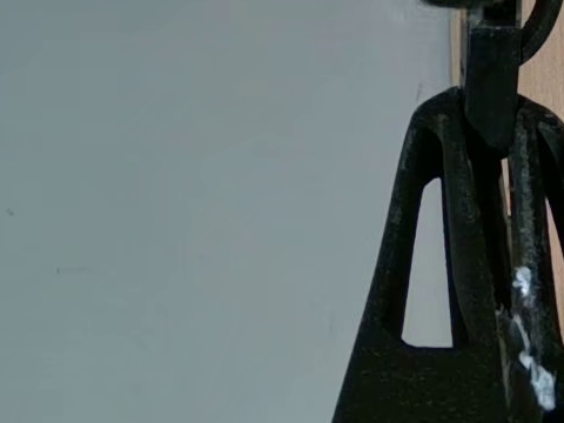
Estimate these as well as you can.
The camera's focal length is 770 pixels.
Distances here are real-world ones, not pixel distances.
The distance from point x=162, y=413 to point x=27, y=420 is 70 millimetres.
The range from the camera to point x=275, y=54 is 502 millimetres.
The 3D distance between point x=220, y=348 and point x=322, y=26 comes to 224 millimetres.
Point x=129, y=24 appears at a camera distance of 445 millimetres.
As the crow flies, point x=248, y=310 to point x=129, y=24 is 180 millimetres.
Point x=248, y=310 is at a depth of 479 millimetres.
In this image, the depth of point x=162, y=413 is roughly 444 millimetres.
